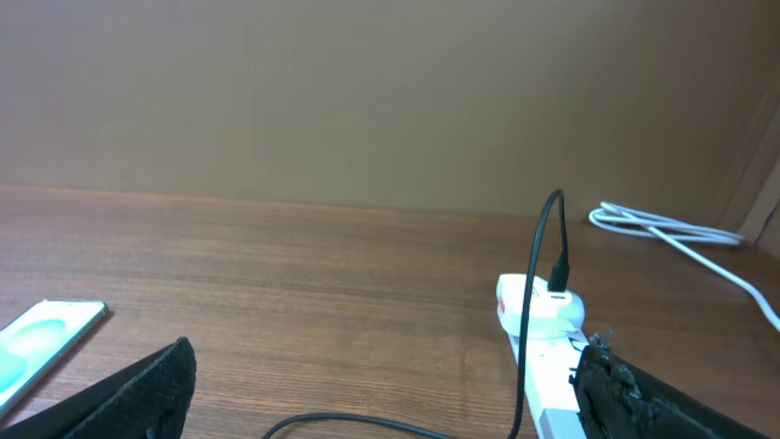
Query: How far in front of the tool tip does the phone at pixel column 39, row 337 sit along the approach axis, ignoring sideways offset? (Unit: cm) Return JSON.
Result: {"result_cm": 19.0}
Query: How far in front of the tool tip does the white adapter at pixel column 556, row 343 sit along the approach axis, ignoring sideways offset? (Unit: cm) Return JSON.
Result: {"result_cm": 19.0}
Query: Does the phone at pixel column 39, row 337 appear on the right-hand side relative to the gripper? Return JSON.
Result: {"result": false}
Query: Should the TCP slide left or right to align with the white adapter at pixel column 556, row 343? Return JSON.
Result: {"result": "right"}
